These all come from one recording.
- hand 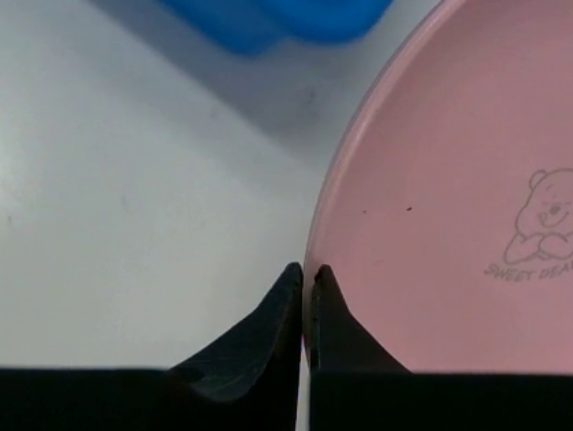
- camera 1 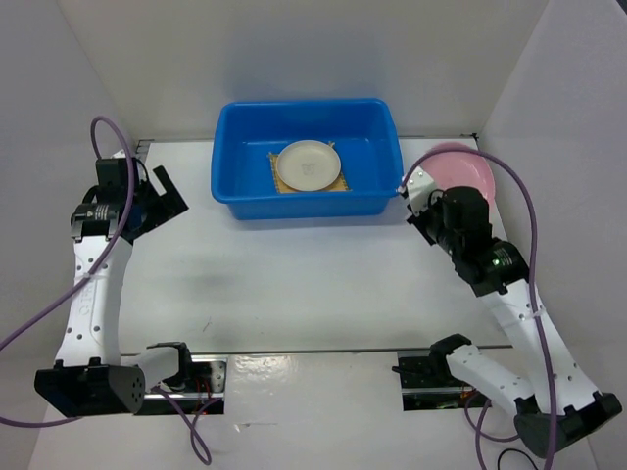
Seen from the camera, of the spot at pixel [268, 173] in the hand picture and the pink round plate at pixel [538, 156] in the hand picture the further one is the spot at pixel [268, 173] in the hand picture.
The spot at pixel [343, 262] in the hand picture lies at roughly 6 inches from the camera.
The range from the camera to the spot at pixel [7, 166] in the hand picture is 14 inches.
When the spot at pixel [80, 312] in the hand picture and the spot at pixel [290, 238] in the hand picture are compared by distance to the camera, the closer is the spot at pixel [80, 312] in the hand picture.
